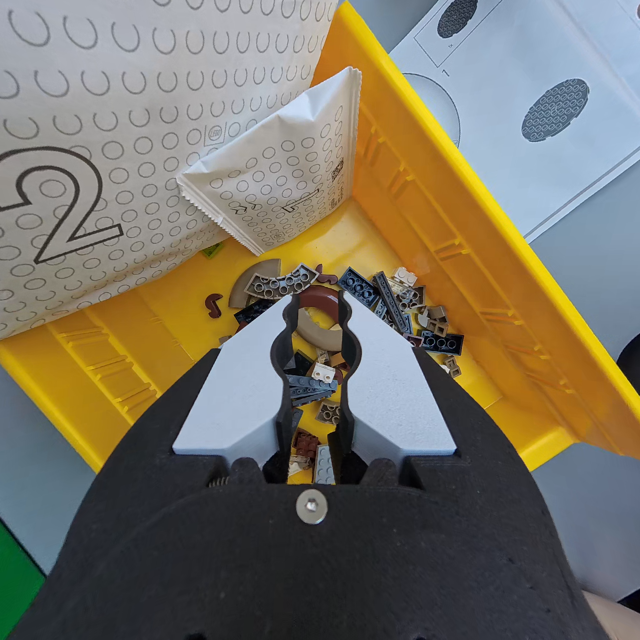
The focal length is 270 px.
1. How far away from the viewer does the yellow bin seen at 433,207 sit?
13.5 cm
2. From where this photo was taken, how far away is the large numbered paper bag seen at 121,121?
7.5 cm
3. I'd like to know the distance between the spot at 46,497 and the large numbered paper bag seen at 121,121.
24.1 cm
